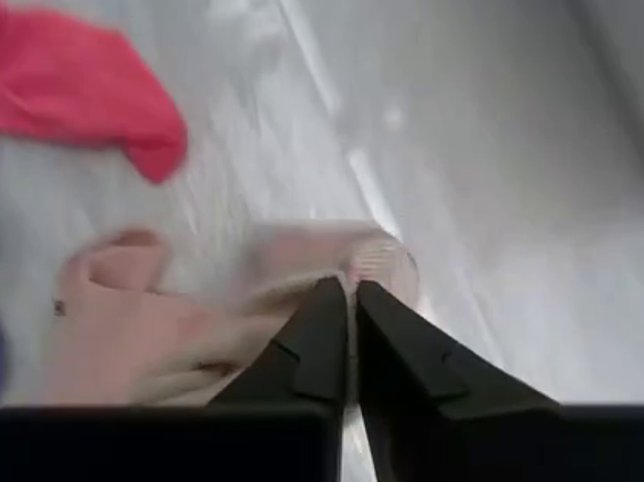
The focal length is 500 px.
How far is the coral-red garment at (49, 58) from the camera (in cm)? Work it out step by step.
Physical span: about 6.8 cm
Endpoints: (25, 136), (63, 14)
Apparent span = sqrt((63 - 25)^2 + (136 - 14)^2) = 128 px
Depth = focal length * physical span / apparent span = 500 * 6.8 / 128 = 26.6 cm
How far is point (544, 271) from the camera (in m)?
0.291
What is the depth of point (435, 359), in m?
0.069
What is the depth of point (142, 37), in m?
0.276
